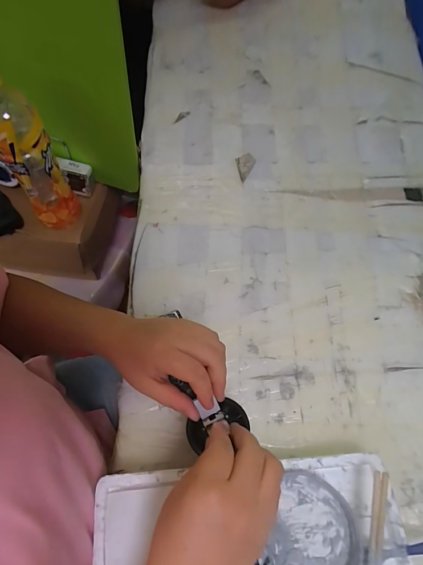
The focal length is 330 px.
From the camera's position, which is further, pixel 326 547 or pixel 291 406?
pixel 291 406

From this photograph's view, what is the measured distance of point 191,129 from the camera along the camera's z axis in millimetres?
520

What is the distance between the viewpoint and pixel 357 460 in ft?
1.02

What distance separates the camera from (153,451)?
0.33 meters

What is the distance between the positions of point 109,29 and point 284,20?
51.6 cm

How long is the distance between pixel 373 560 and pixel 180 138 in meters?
0.54

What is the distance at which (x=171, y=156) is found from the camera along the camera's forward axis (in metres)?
0.49

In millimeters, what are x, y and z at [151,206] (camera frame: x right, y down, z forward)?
(-84, -103, 462)

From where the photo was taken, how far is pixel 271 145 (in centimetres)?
51.2

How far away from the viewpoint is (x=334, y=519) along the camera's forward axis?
0.29 m

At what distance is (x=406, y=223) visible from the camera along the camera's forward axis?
1.521 ft

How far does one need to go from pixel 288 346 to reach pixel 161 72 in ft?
1.61

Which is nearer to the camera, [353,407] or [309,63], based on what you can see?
[353,407]

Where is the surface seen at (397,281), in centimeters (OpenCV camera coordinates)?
(23.3, 0.1, 42.9)

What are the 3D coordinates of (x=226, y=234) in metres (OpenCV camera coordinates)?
(0.018, -0.061, 0.447)

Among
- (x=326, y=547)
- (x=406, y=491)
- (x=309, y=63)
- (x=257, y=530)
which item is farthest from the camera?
(x=309, y=63)

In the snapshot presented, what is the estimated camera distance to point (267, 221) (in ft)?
1.51

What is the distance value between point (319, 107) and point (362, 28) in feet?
0.66

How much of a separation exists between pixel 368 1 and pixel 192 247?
601 millimetres

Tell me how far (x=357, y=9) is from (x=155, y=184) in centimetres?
52.9

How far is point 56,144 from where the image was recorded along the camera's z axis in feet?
1.57

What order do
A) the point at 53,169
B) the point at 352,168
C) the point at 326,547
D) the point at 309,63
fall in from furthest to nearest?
the point at 309,63, the point at 352,168, the point at 53,169, the point at 326,547

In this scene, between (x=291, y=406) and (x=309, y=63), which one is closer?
(x=291, y=406)
